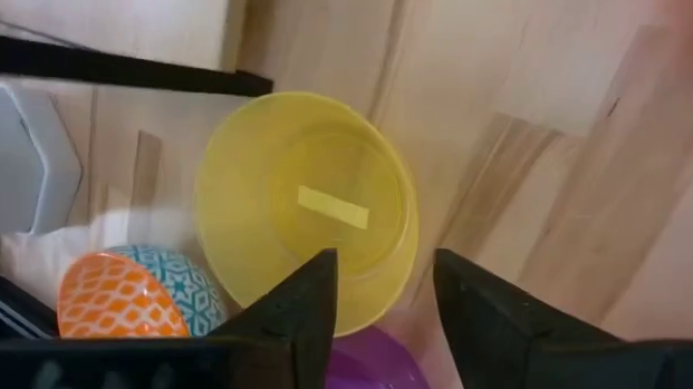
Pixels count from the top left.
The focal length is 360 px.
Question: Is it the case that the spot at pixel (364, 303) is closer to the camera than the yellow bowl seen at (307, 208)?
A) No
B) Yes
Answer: B

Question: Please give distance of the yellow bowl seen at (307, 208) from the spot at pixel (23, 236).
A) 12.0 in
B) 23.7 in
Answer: A

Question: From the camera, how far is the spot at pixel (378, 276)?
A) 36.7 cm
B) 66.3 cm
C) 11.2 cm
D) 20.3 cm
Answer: D

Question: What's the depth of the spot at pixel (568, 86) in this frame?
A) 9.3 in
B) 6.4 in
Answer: B

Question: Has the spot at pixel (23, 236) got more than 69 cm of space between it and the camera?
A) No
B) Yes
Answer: A

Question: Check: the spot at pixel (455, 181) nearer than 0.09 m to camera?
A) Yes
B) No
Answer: B

